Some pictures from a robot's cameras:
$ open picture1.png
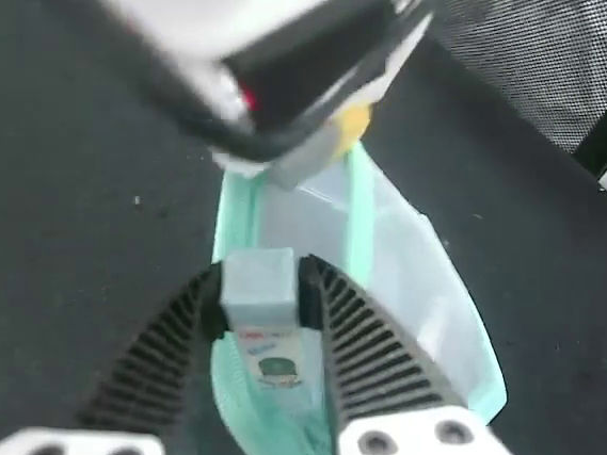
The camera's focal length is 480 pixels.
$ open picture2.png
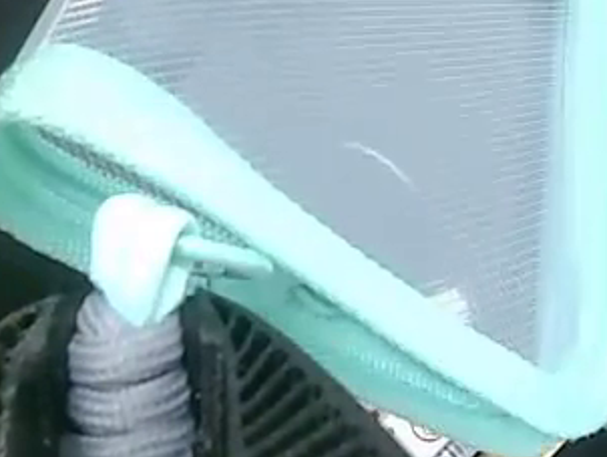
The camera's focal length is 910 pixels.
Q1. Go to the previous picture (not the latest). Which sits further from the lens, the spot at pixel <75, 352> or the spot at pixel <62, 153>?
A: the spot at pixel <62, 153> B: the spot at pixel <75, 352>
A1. A: the spot at pixel <62, 153>

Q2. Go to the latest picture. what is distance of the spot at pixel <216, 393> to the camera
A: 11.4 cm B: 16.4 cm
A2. A: 11.4 cm

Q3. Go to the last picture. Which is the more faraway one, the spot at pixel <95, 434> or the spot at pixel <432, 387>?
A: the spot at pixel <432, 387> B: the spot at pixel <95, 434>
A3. A: the spot at pixel <432, 387>

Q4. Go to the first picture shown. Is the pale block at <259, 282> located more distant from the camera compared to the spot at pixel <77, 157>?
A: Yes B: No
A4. B: No

